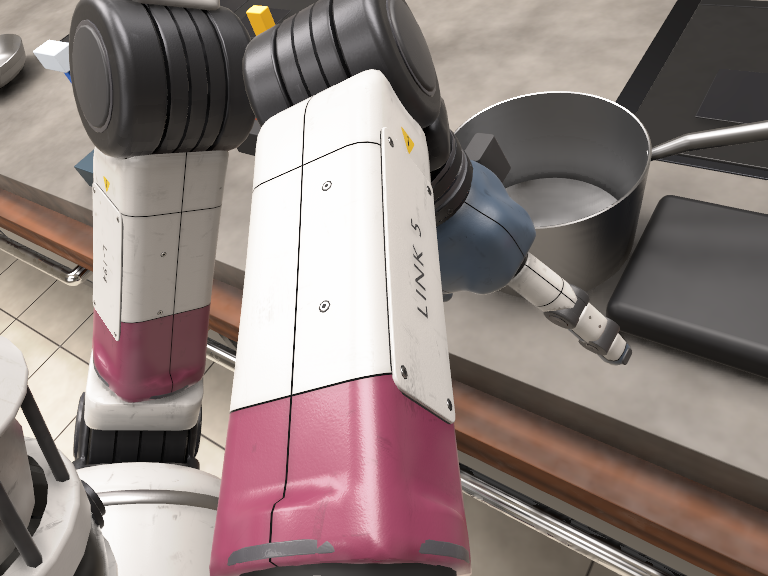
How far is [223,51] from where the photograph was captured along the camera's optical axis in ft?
1.246

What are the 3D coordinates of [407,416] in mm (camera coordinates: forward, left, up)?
(174, -7, -37)

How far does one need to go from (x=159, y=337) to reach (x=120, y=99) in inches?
7.71

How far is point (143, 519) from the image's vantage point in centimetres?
42.9

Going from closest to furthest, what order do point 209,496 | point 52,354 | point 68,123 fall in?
1. point 209,496
2. point 68,123
3. point 52,354

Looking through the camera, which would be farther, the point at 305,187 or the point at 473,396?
the point at 473,396

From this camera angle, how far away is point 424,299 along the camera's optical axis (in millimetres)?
210

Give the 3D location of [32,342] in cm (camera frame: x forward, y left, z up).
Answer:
(230.9, 133.1, -20.6)

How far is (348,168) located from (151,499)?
336 millimetres

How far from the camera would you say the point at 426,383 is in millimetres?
191

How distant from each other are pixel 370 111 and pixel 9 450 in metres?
0.196

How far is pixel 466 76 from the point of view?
1.091 metres

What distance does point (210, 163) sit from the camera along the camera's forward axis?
41.8 cm

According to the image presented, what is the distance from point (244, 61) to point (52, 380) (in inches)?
87.79

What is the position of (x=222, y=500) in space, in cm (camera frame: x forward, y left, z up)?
(17.4, 4.6, -6.1)

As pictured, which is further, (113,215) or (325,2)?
(113,215)

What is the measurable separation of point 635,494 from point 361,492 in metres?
0.594

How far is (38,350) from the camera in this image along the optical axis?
2273 mm

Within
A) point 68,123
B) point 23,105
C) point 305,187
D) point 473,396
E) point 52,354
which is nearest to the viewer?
point 305,187

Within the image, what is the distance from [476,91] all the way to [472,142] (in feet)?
2.408

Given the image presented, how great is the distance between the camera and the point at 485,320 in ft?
2.473

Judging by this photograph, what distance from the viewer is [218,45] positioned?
377 millimetres

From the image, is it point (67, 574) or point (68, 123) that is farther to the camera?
point (68, 123)
